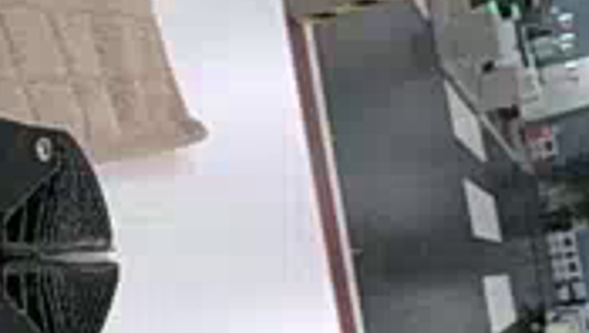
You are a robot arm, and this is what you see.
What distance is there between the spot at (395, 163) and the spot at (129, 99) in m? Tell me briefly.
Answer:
Approximately 4.09 metres.
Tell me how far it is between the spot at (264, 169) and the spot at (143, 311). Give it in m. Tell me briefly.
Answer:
Straight line: 0.18 metres.
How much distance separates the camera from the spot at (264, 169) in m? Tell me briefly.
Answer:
0.51 metres or so.
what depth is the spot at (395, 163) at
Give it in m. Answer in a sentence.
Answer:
I'd say 4.41 metres.
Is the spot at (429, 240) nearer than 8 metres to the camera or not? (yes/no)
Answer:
Yes
